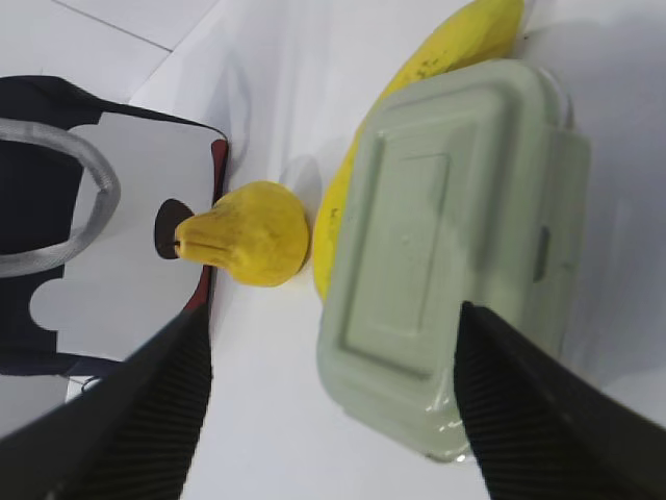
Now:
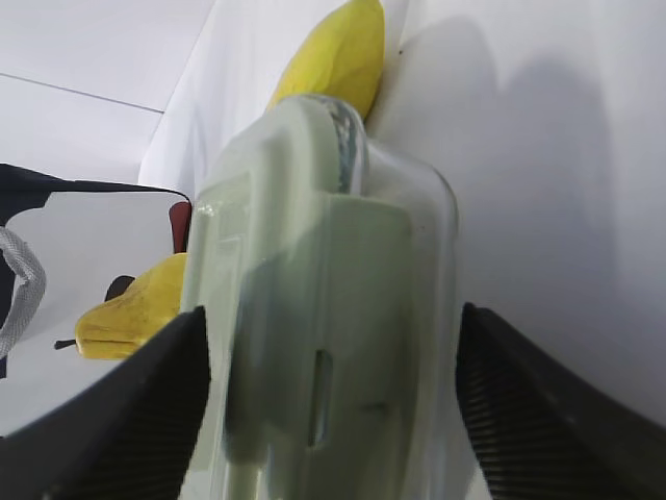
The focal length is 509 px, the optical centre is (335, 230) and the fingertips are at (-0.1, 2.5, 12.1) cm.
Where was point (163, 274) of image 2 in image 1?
[255, 194]
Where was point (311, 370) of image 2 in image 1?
[538, 238]
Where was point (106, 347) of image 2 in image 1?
[205, 251]
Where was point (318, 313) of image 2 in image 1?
[544, 204]
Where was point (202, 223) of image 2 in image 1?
[379, 147]
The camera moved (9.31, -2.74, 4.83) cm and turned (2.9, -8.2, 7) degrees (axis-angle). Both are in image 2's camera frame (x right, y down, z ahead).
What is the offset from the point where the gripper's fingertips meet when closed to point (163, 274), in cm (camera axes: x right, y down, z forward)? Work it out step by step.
In image 1: (255, 194)
Lens distortion: small
Without the rotation = (255, 194) rotated by (-2.9, 8.2, -7) degrees = (326, 226)
Disparity in x = 326 − 163 = 163 px
Pixels from centre = 326 − 335 = -9 px
Depth = (focal length × move right − pixels from centre × move ahead) ÷ disparity = (509 × 9.31 − (-9) × 4.83) ÷ 163 = (4738.79 − (-43.47)) ÷ 163 = 4782.26 ÷ 163 = 29.3 cm
Right of the camera = (x − centre x) × depth ÷ focal length = (163 − 335) × 29.3 ÷ 509 = -9.9 cm
Down from the camera = (y − centre y) × depth ÷ focal length = (274 − 230) × 29.3 ÷ 509 = 2.5 cm
Offset = (right, down, depth) − fingertips = (-9.9, 2.5, 29.3) − (-0.1, 2.5, 12.1) = (-9.8, 0.0, 17.2) cm
Would closing now pinch that exact spot? no
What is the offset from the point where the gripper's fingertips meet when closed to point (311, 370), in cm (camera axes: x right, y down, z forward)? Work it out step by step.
In image 1: (538, 238)
Lens distortion: small
Without the rotation = (538, 238) rotated by (-2.9, 8.2, -7) degrees = (629, 234)
Disparity in x = 629 − 311 = 318 px
Pixels from centre = 629 − 335 = 294 px
Depth = (focal length × move right − pixels from centre × move ahead) ÷ disparity = (509 × 9.31 − 294 × 4.83) ÷ 318 = (4738.79 − 1420.02) ÷ 318 = 3318.77 ÷ 318 = 10.4 cm
Right of the camera = (x − centre x) × depth ÷ focal length = (311 − 335) × 10.4 ÷ 509 = -0.5 cm
Down from the camera = (y − centre y) × depth ÷ focal length = (370 − 230) × 10.4 ÷ 509 = 2.9 cm
Offset = (right, down, depth) − fingertips = (-0.5, 2.9, 10.4) − (-0.1, 2.5, 12.1) = (-0.4, 0.4, -1.7) cm
Would closing now pinch that exact spot? yes
